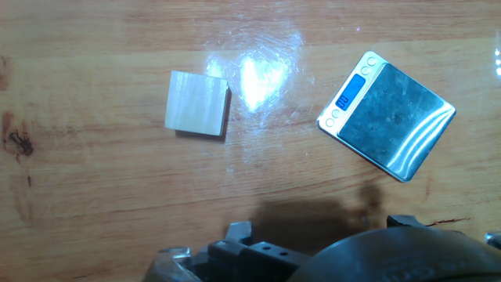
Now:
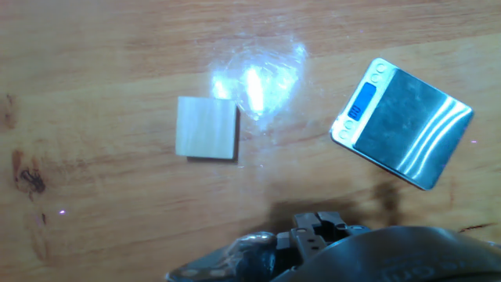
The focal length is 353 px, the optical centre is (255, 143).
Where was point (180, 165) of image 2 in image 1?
[168, 140]
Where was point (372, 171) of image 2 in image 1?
[353, 160]
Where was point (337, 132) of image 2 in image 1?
[324, 120]
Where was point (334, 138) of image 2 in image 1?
[321, 125]
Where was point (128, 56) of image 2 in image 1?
[126, 27]
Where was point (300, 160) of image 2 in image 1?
[286, 145]
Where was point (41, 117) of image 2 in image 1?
[35, 81]
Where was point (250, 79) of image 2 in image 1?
[244, 61]
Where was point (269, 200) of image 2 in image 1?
[253, 180]
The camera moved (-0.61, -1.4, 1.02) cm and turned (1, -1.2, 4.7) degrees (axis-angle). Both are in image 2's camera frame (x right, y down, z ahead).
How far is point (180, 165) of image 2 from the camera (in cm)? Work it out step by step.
In image 1: (168, 140)
Lens distortion: small
Corrected for the turn = (168, 140) rotated by (-1, 1.2, -4.7) degrees = (176, 153)
Shift in y = 153 - 165 = -12 px
Pixels from centre = 153 - 143 = 10 px
Depth = (focal length × move down - pixels from centre × move ahead) / shift = (353 × (-1.4) - 10 × 1.02) / (-12) = (-494.2 - 10.2) / (-12) = -504.4 / (-12) = 42.0 cm
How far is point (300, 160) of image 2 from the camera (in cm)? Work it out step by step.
In image 1: (286, 145)
Lens distortion: small
Corrected for the turn = (286, 145) rotated by (-1, 1.2, -4.7) degrees = (294, 148)
Shift in y = 148 - 160 = -12 px
Pixels from centre = 148 - 143 = 5 px
Depth = (focal length × move down - pixels from centre × move ahead) / shift = (353 × (-1.4) - 5 × 1.02) / (-12) = (-494.2 - 5.1) / (-12) = -499.3 / (-12) = 41.6 cm
